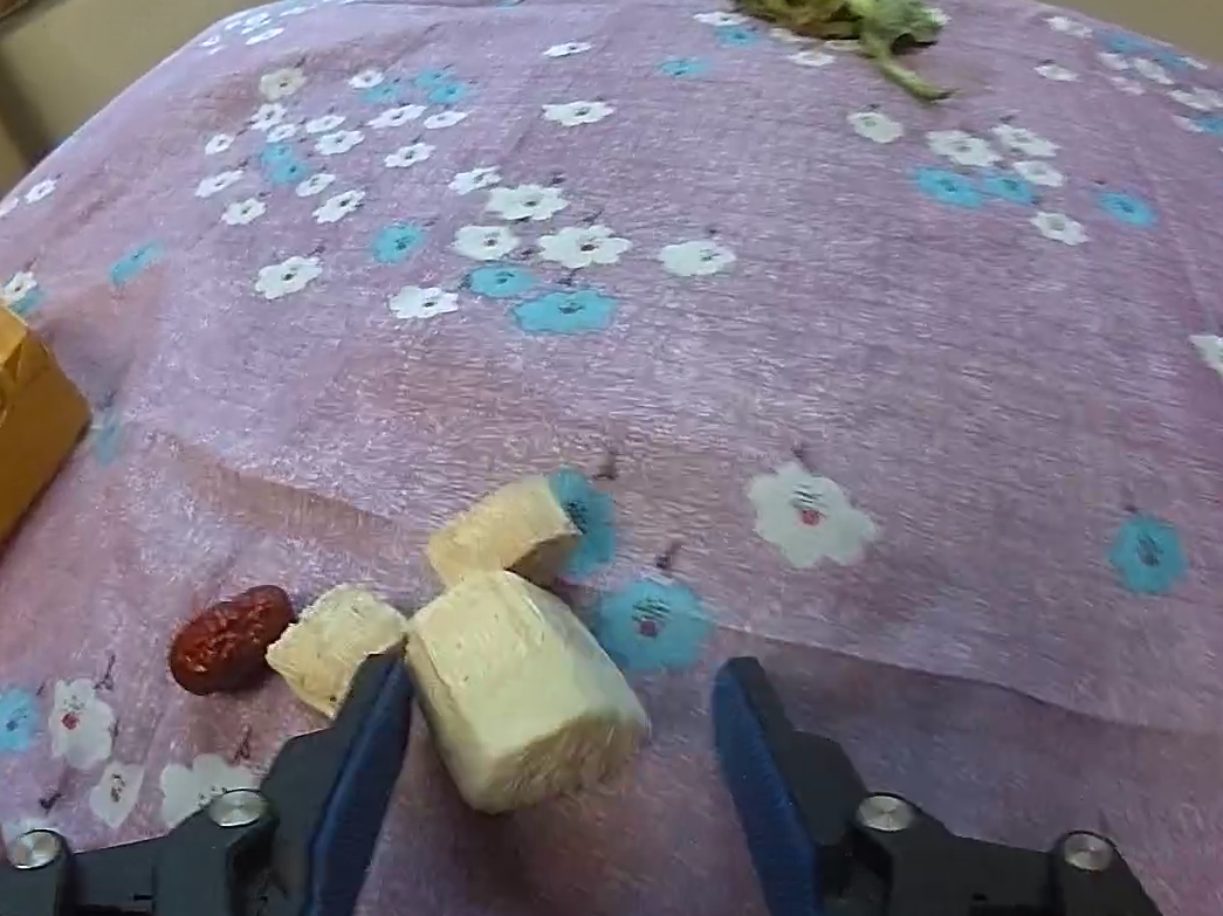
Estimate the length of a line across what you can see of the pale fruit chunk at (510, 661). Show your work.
True size ≈ 3.8 cm
Edges: (472, 575), (569, 791)
Apparent size = sqrt((569 - 472)^2 + (791 - 575)^2) = 237 px
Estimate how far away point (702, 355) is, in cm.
17.3
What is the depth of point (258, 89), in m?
0.328
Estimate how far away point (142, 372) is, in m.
0.210
